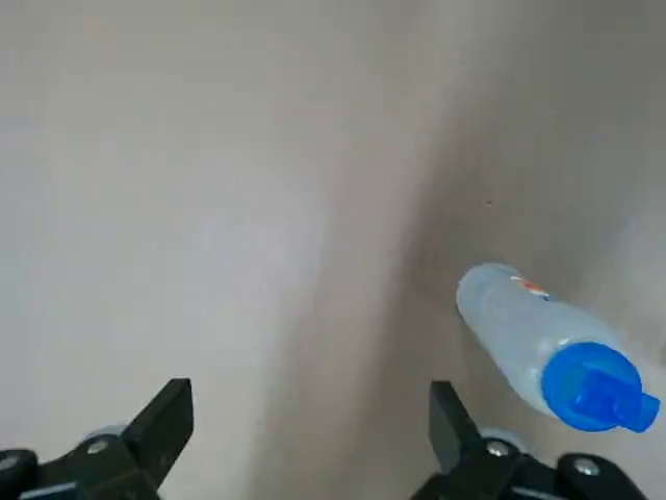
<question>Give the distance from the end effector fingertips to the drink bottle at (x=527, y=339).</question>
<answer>23.7 cm</answer>
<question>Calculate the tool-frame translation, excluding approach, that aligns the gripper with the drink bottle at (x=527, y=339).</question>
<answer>right by 16.1 cm and down by 3.8 cm</answer>
